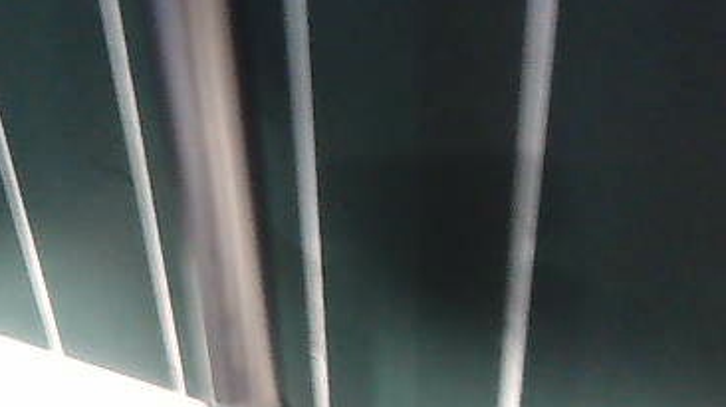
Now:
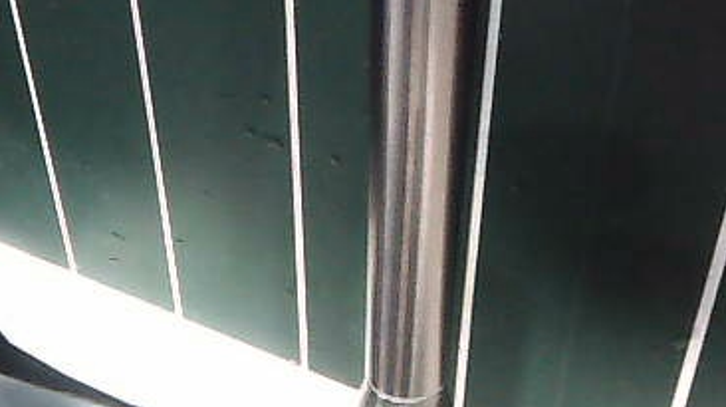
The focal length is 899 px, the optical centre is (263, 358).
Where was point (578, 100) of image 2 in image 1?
[385, 124]
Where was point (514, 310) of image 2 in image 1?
[360, 323]
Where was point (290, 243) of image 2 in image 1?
[152, 275]
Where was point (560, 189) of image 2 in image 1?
[382, 207]
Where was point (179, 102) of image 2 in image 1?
[31, 146]
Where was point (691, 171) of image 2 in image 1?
[490, 183]
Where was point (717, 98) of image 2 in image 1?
[502, 114]
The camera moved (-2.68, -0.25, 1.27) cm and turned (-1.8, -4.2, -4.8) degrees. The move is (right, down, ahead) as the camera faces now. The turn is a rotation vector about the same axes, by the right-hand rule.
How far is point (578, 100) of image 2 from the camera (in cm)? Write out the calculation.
Match in image 1: (385, 124)
Lens distortion: small
Without the rotation = (385, 124) rotated by (1.8, 4.2, 4.8) degrees = (475, 104)
Shift in x = 475 - 578 = -103 px
Pixels from centre = 475 - 263 = 212 px
Depth = (focal length × move right - pixels from centre × move ahead) / shift = (899 × (-2.68) - 212 × 1.27) / (-103) = (-2409.32 - 269.24) / (-103) = -2678.56 / (-103) = 26.0 cm
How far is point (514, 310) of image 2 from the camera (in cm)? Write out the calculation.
Match in image 1: (360, 323)
Lens distortion: small
Without the rotation = (360, 323) rotated by (1.8, 4.2, 4.8) degrees = (431, 305)
Shift in x = 431 - 514 = -83 px
Pixels from centre = 431 - 263 = 168 px
Depth = (focal length × move right - pixels from centre × move ahead) / shift = (899 × (-2.68) - 168 × 1.27) / (-83) = (-2409.32 - 213.36) / (-83) = -2622.68 / (-83) = 31.6 cm
